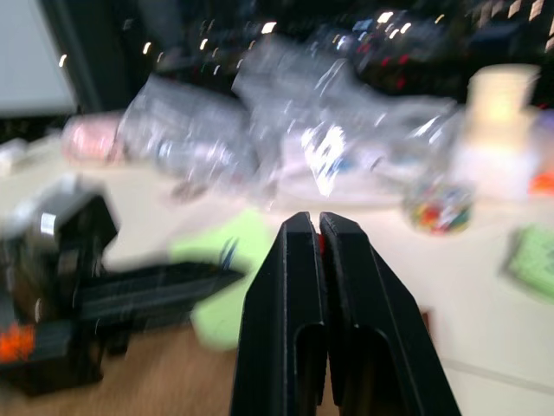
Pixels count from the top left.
hey which is further back, the spot at pixel x=517, y=382 or the spot at pixel x=163, y=200 Answer: the spot at pixel x=163, y=200
What distance is the spot at pixel x=296, y=200 from the camera at? Report lengths in centimetres. Round it. Write numbers in words. Answer: thirty-seven centimetres
What's the depth to the spot at pixel x=109, y=304? Report lengths in centimetres. Round it. Write numbers in words. Answer: fourteen centimetres
Distance between the spot at pixel x=296, y=200 and the spot at pixel x=163, y=200 please
Report lengths in centimetres. Round it. Write numbers in words. Answer: eighteen centimetres
Find the distance between the spot at pixel x=325, y=86 and the camera. Report lengths in centimetres. Round it. Write numbers in words. Answer: thirty-six centimetres
What's the z-distance of the spot at pixel x=295, y=165 from the camera? Report lengths in centimetres. Round it. Write numbers in words. Answer: thirty-seven centimetres
How far off is the spot at pixel x=457, y=136 from whoever took this picture? Report lengths in centimetres. Round it. Write numbers in words. Answer: thirty-five centimetres
